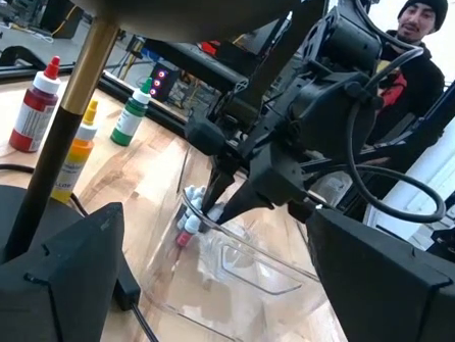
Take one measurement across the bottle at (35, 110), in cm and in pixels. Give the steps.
Actual size ≈ 12.5 cm
Edge pixels: (21, 150), (56, 56)
Size in the image = √((56 − 21)² + (150 − 56)²) = 100 px
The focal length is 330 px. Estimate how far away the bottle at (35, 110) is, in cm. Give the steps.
Distance = focal length × actual size ÷ size in the image = 330 × 12.5 ÷ 100 = 41.2 cm
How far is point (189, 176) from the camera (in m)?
0.49
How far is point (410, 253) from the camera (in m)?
0.07
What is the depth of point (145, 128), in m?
0.71
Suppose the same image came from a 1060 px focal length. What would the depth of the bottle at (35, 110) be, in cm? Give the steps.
Distance = focal length × actual size ÷ size in the image = 1060 × 12.5 ÷ 100 = 132.5 cm
